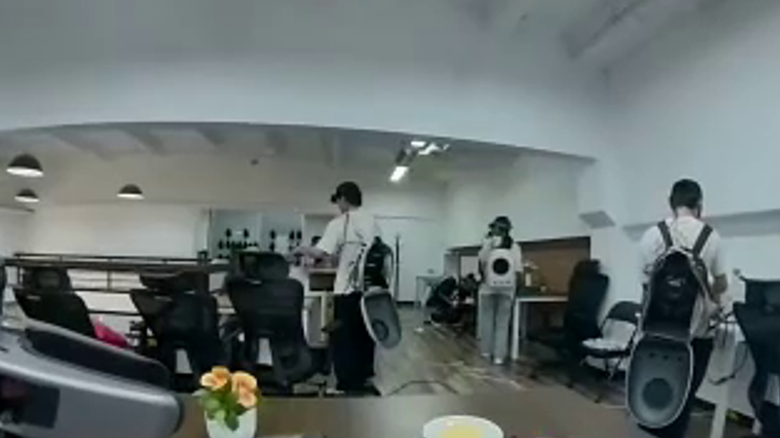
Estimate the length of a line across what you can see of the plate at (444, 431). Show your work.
Physical size ≈ 15.4 cm
Edges: (424, 435), (504, 435)
Size in the image = 504 − 424 = 80 px
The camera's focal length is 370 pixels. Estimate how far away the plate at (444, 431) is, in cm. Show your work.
Distance = focal length × physical size ÷ size in the image = 370 × 15.4 ÷ 80 = 71.2 cm
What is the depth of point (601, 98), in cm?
323.4
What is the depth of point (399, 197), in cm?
519.8
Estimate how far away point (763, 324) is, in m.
1.39
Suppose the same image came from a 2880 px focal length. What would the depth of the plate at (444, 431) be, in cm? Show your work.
Distance = focal length × physical size ÷ size in the image = 2880 × 15.4 ÷ 80 = 554.4 cm
